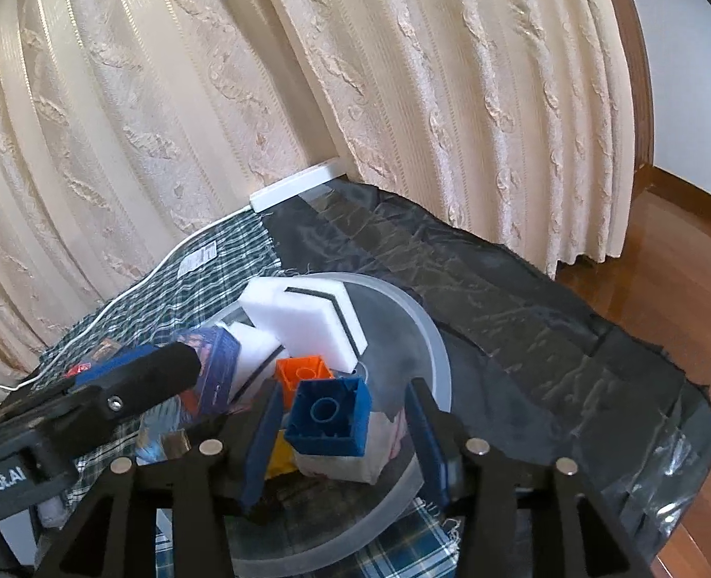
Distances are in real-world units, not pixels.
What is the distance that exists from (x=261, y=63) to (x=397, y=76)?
0.798 ft

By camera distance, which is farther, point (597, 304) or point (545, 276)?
point (597, 304)

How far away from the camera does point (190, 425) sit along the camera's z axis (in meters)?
0.15

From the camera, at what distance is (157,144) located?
16.55 inches

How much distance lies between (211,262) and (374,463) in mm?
415

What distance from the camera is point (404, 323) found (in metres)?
0.20

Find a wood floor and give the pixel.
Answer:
(684, 241)

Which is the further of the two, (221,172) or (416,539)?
(221,172)

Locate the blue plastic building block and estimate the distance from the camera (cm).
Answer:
[332,417], 12.3 cm

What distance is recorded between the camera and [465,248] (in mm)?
276

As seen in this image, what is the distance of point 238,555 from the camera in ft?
0.41

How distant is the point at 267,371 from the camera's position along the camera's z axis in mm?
223

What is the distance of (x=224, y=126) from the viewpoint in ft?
1.55

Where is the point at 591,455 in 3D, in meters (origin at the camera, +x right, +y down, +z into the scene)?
(0.125, 0.084, 0.112)

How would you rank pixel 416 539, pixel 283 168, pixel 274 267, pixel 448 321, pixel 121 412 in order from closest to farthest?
pixel 121 412 → pixel 416 539 → pixel 448 321 → pixel 274 267 → pixel 283 168

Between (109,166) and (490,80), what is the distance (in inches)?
29.56

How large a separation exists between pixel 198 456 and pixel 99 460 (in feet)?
0.95

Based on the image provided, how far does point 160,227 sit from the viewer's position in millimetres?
507

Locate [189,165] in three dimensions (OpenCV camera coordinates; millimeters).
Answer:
(-293, -224, 478)
